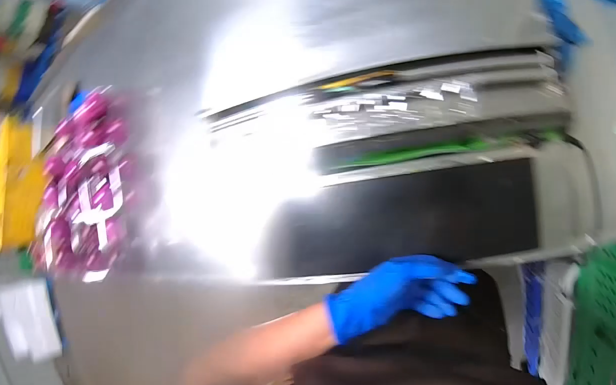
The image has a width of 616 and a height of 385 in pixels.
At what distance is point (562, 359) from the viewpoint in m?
0.533

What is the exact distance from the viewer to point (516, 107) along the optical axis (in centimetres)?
27.7

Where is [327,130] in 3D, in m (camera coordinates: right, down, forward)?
(0.023, -0.076, 0.375)

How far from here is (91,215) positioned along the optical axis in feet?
2.260

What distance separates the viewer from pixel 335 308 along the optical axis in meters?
0.308

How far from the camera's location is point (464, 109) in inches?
11.82

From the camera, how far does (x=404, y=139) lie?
344 mm

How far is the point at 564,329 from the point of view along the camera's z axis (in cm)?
53.8

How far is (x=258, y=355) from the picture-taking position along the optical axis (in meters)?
0.304

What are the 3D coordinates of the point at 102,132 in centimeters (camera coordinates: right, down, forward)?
(-57.5, -16.4, 70.0)

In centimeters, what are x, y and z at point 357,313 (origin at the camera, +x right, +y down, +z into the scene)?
(4.9, 12.8, 30.6)

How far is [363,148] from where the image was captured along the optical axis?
1.213ft
